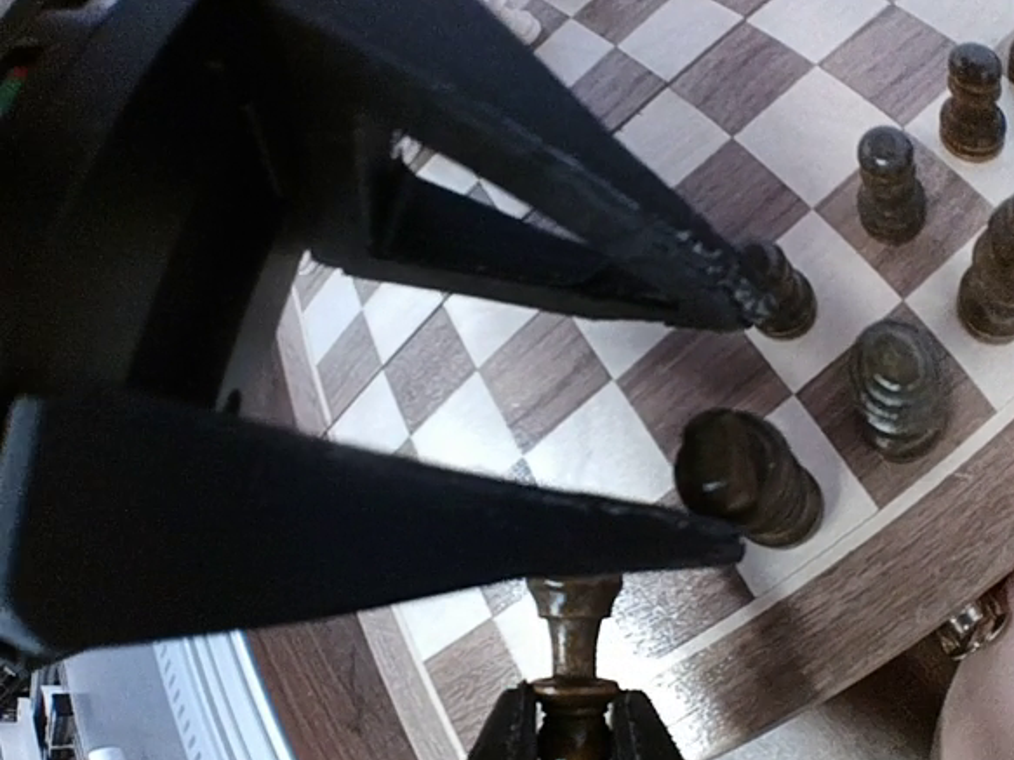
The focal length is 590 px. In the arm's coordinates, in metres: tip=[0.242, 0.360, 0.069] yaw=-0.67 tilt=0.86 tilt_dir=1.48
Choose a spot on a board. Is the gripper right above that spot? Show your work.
Board: at (748, 93)
Going straight down, the gripper lands at: (656, 683)
Error right in the image ≈ 0.039 m
Error up in the image ≈ 0.139 m
Image right, in the arm's axes = (cos(yaw), sin(yaw)) = (cos(-0.67), sin(-0.67)) = (0.784, -0.621)
Image up, in the arm's axes = (-sin(yaw), cos(yaw)) = (0.621, 0.784)
Move = error right × image right + error up × image up = 0.039 × (0.784, -0.621) + 0.139 × (0.621, 0.784) = (0.117, 0.085) m
Target = tip + move = (0.242, 0.360) + (0.117, 0.085) = (0.359, 0.445) m
Distance to move = √(0.117² + 0.085²) = 0.145 m
Lined up (within 0.02 m)? 0.145 ≥ 0.02, so no
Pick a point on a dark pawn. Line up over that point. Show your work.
Dark pawn: at (740, 475)
Going straight down, the gripper lands at: (656, 683)
Error right in the image ≈ 0.036 m
Error up in the image ≈ 0.038 m
Image right, in the arm's axes = (cos(yaw), sin(yaw)) = (cos(-0.67), sin(-0.67)) = (0.784, -0.621)
Image up, in the arm's axes = (-sin(yaw), cos(yaw)) = (0.621, 0.784)
Move = error right × image right + error up × image up = 0.036 × (0.784, -0.621) + 0.038 × (0.621, 0.784) = (0.052, 0.007) m
Target = tip + move = (0.242, 0.360) + (0.052, 0.007) = (0.294, 0.367) m
Distance to move = √(0.052² + 0.007²) = 0.052 m
Lined up before the move (within 0.02 m)? 0.052 ≥ 0.02, so no
